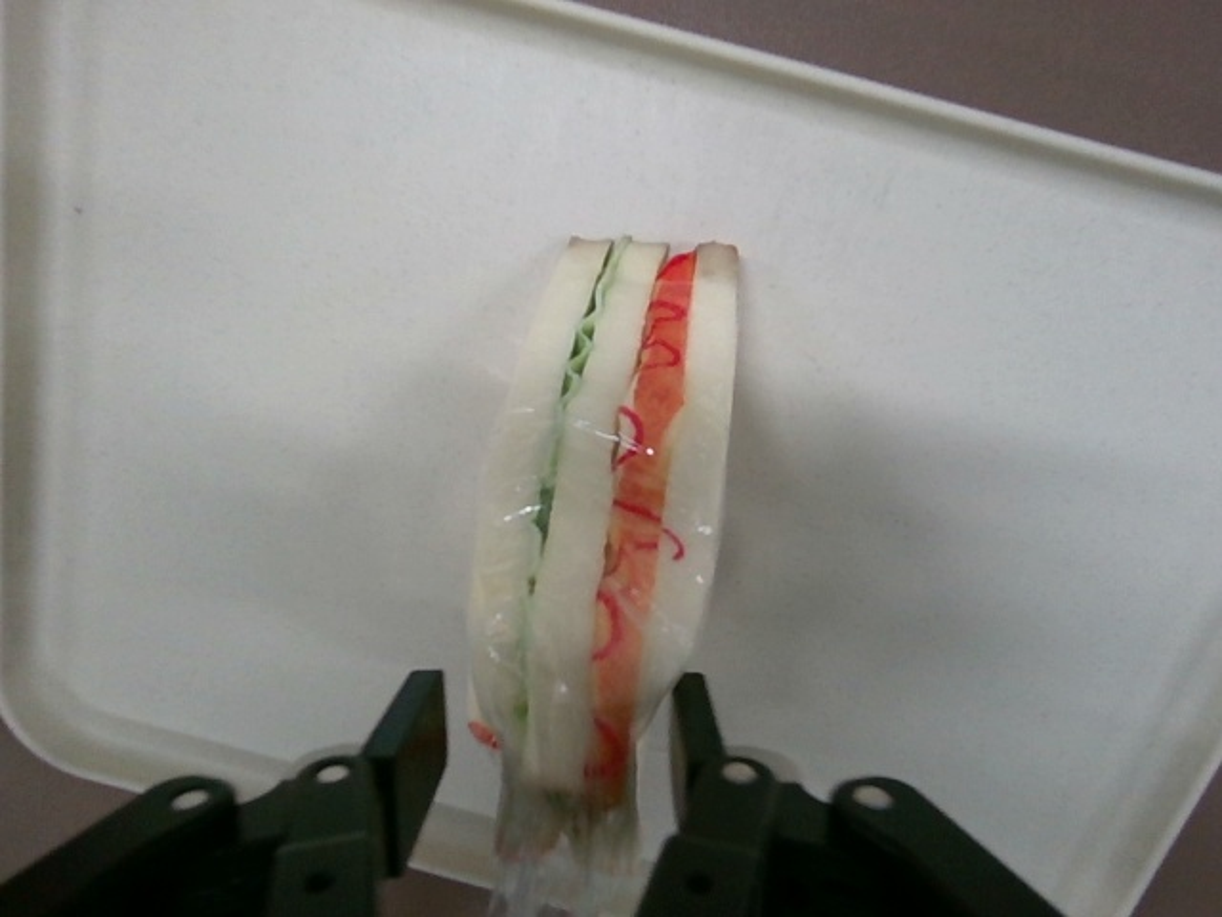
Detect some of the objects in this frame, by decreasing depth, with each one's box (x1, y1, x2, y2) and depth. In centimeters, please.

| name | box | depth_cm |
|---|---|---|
| white plastic tray | [0, 0, 1222, 917] | 21.1 |
| wrapped sandwich | [468, 239, 737, 873] | 15.4 |

